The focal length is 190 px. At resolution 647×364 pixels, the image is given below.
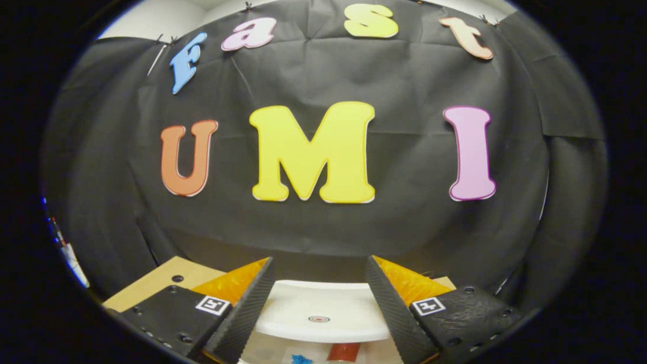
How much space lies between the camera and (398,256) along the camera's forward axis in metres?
0.486

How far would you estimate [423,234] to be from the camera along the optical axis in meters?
0.461

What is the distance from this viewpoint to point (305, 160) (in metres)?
0.491

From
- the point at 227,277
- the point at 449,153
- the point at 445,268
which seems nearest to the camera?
the point at 227,277

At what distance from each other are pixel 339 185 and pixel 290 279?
39.8cm

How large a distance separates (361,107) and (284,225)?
0.428 m

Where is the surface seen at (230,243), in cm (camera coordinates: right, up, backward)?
(-31.0, -23.7, -55.2)

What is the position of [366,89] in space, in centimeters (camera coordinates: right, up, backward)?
(11.6, 28.4, -44.9)

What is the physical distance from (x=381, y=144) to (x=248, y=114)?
1.283 feet

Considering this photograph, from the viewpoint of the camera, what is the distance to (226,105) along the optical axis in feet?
1.675

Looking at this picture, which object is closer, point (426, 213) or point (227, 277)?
point (227, 277)

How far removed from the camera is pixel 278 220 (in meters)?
0.531

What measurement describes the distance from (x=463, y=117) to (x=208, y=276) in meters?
1.048

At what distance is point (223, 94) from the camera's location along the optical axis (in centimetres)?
50.7

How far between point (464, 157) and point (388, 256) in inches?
14.93

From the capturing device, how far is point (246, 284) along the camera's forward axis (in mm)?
102

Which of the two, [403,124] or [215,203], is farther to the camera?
[215,203]

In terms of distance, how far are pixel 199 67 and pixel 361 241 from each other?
0.928 m

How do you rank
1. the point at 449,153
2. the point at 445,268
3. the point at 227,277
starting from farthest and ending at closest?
the point at 445,268 > the point at 449,153 > the point at 227,277

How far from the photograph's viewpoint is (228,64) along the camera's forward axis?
19.25 inches

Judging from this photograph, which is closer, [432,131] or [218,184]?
[432,131]

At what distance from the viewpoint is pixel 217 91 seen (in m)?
0.507

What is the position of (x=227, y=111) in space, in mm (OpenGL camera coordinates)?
(-308, 253, -512)
